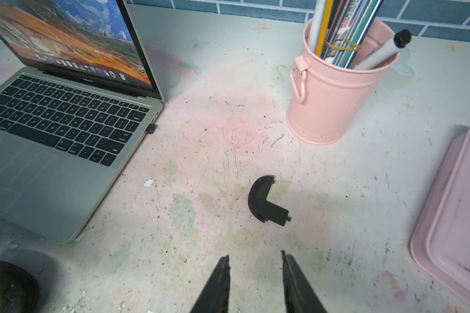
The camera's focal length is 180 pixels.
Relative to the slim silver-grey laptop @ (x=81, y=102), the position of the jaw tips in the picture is lower.
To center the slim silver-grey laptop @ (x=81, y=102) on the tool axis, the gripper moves 29.3 cm to the left and 3.9 cm up.
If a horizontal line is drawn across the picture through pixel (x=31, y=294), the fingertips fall above it.
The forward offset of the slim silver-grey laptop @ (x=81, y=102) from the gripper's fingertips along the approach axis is 24.5 cm.
